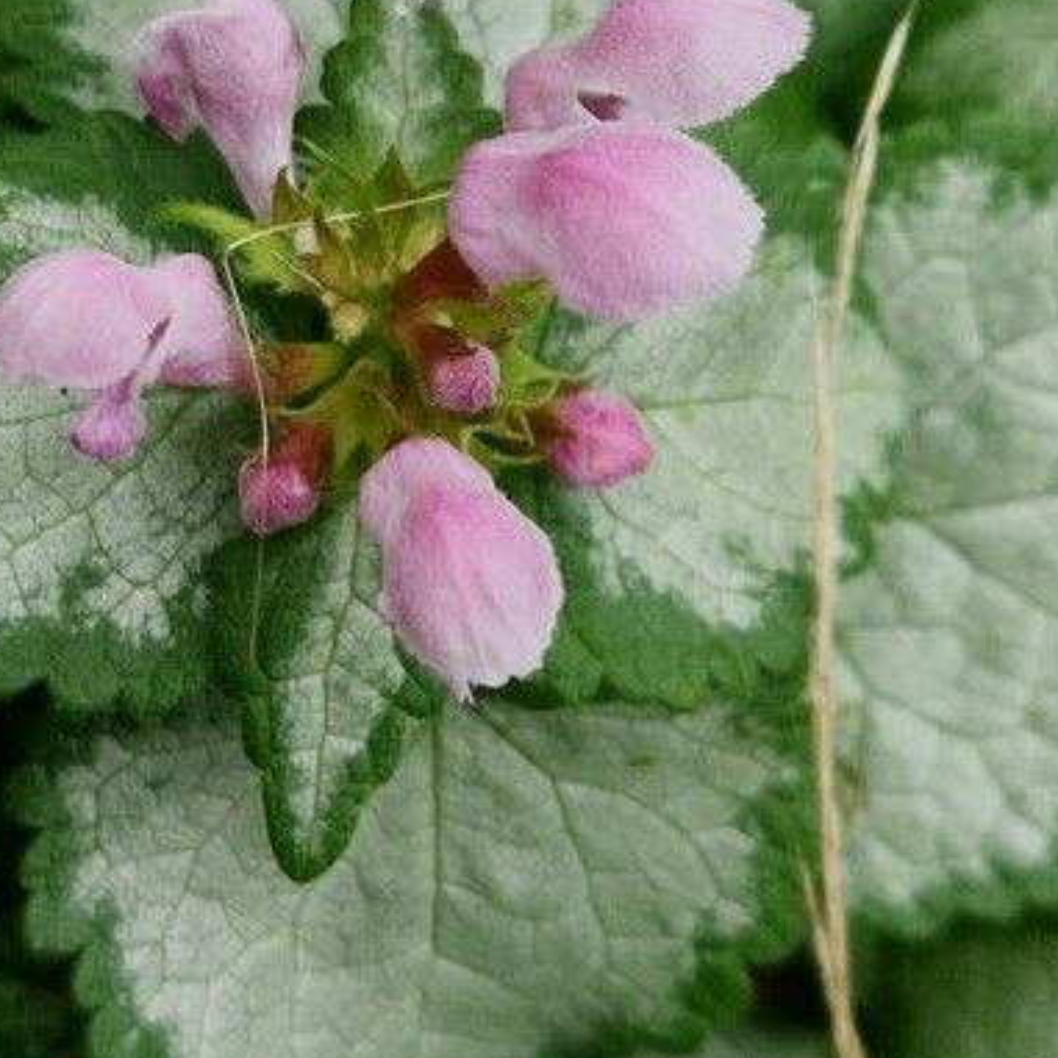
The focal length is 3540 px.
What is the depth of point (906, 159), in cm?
23.4
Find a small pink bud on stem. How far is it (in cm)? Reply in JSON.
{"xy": [284, 479], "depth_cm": 19.6}
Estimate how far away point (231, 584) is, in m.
0.20
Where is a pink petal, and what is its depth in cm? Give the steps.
Location: (603, 217)
Endpoints: (451, 201), (759, 234)
Size in the image = √((759 − 451)² + (234 − 201)²) = 310 px
Actual size ≈ 1.6 cm
Distance from the camera = focal length × actual size / size in the image = 3540 × 1.6 / 310 = 18.3 cm
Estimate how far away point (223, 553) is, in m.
0.20
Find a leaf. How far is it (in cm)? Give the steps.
Location: (404, 931)
Endpoints: (81, 992), (798, 859)
Size in the image = √((798 − 81)² + (992 − 859)²) = 729 px
Actual size ≈ 4.7 cm
Distance from the camera = focal length × actual size / size in the image = 3540 × 4.7 / 729 = 22.8 cm
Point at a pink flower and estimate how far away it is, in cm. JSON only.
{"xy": [628, 151], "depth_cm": 18.1}
